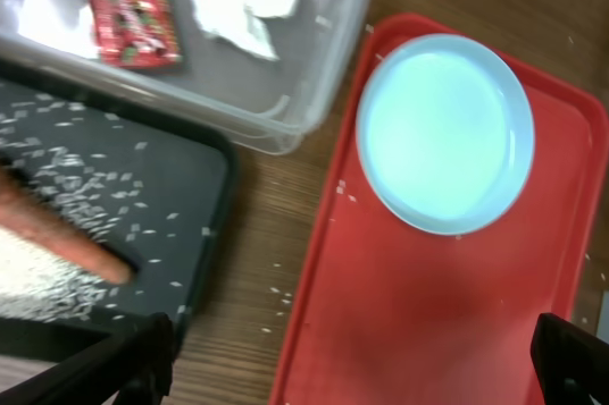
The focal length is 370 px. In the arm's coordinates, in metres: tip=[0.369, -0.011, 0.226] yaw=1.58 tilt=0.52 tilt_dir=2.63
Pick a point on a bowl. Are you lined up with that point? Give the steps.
Bowl: at (444, 136)
Where the gripper would land: (280, 237)
Offset right in the picture ≈ 0.156 m
Offset up in the picture ≈ 0.097 m
Picture right, in the arm's axes = (cos(yaw), sin(yaw)) = (cos(1.58), sin(1.58)) = (-0.009, 1.000)
Picture up, in the arm's axes = (-sin(yaw), cos(yaw)) = (-1.000, -0.009)
Move = offset right * picture right + offset up * picture up = 0.156 * (-0.009, 1.000) + 0.097 * (-1.000, -0.009) = (-0.098, 0.155) m
Target = tip + move = (0.369, -0.011) + (-0.098, 0.155) = (0.271, 0.144) m
Length of the move = sqrt((-0.098)^2 + 0.155^2) = 0.183 m
Lined up (within 0.02 m)? 0.183 >= 0.02, so no
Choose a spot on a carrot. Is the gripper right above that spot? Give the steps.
Carrot: at (21, 213)
Where the gripper would land: (280, 237)
Offset right in the picture ≈ -0.176 m
Offset up in the picture ≈ 0.022 m
Picture right, in the arm's axes = (cos(yaw), sin(yaw)) = (cos(1.58), sin(1.58)) = (-0.009, 1.000)
Picture up, in the arm's axes = (-sin(yaw), cos(yaw)) = (-1.000, -0.009)
Move = offset right * picture right + offset up * picture up = -0.176 * (-0.009, 1.000) + 0.022 * (-1.000, -0.009) = (-0.020, -0.176) m
Target = tip + move = (0.369, -0.011) + (-0.020, -0.176) = (0.349, -0.187) m
Length of the move = sqrt((-0.020)^2 + (-0.176)^2) = 0.177 m
Lined up (within 0.02 m)? 0.177 >= 0.02, so no
